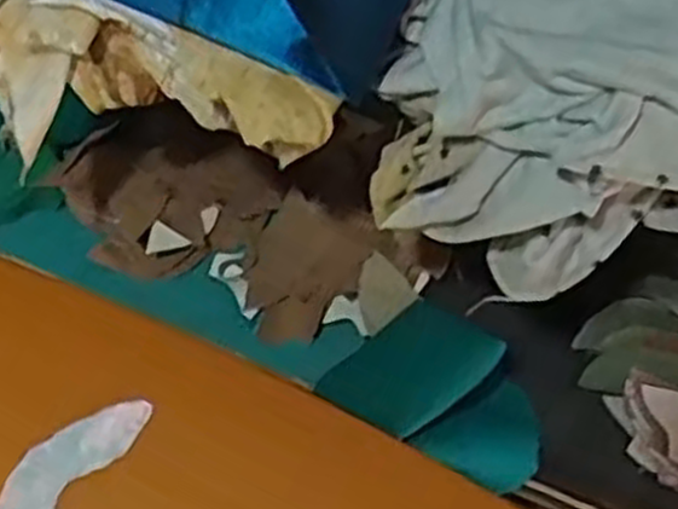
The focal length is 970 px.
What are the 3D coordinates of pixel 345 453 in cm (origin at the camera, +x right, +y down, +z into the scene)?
(0.3, 12.4, 60.0)

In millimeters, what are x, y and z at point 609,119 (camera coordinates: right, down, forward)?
(131, -66, 489)

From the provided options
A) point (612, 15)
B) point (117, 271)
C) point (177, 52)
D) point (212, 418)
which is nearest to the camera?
point (612, 15)

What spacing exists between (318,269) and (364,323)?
0.061 m

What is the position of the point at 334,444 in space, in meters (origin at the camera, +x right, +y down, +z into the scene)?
(-0.004, 0.119, 0.604)

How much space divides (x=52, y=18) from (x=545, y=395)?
1.463 ft

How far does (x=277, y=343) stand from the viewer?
0.760m

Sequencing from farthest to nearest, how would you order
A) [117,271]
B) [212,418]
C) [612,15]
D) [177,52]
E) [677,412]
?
[117,271], [677,412], [212,418], [177,52], [612,15]

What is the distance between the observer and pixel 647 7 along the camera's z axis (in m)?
0.501

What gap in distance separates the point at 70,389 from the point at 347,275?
25.1 centimetres

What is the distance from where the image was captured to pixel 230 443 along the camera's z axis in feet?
2.002

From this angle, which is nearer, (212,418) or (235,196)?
(212,418)

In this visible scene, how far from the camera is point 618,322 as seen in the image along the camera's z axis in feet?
2.440

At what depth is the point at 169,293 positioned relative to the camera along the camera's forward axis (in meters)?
0.766

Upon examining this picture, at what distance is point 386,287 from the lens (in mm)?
771

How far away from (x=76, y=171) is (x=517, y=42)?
0.437 m

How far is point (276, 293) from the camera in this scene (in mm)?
777

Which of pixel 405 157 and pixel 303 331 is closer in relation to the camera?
pixel 405 157

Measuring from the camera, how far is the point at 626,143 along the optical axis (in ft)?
1.606

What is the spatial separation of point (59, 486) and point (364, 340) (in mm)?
272

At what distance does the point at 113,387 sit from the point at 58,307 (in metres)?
0.065

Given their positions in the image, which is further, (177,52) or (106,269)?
(106,269)

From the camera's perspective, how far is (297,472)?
597mm
